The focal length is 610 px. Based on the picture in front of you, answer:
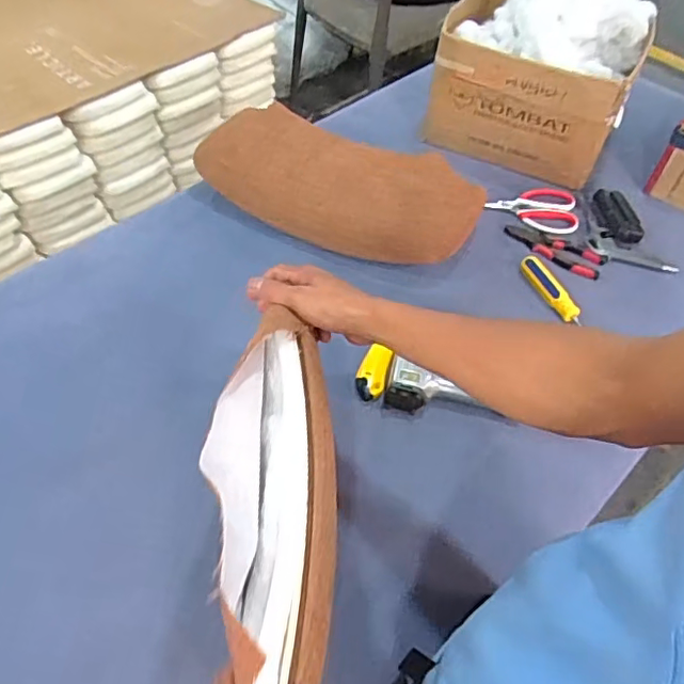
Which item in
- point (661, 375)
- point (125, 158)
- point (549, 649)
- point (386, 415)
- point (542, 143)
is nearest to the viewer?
point (549, 649)

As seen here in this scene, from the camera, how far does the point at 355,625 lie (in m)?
0.596

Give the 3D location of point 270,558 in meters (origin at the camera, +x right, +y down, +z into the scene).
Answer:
(-0.052, 0.156, 0.436)

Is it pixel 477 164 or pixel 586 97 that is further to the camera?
pixel 477 164

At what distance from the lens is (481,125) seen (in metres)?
1.018

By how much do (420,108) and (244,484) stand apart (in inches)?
37.79

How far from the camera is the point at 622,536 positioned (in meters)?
0.338

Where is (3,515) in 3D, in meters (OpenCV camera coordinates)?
(-0.343, 0.177, 0.611)

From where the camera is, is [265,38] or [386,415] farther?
[265,38]

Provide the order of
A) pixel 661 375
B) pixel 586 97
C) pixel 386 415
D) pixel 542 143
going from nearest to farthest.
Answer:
pixel 661 375 → pixel 386 415 → pixel 586 97 → pixel 542 143

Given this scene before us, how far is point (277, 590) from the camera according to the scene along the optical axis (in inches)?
16.42

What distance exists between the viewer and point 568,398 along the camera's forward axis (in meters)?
0.453

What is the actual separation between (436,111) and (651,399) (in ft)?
2.489

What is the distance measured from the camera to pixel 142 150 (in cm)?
173.5

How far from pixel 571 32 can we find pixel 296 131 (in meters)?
0.448

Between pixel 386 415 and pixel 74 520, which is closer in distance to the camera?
pixel 74 520

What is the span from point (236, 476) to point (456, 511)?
1.040 ft

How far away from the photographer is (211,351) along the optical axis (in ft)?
2.562

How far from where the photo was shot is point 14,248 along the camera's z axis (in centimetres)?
157.0

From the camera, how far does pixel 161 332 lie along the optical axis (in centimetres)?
79.3

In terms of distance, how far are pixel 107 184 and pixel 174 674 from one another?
4.752 ft

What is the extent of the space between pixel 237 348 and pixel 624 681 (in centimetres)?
60.7

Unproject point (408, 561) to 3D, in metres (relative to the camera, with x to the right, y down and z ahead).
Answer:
(0.069, 0.231, 0.637)
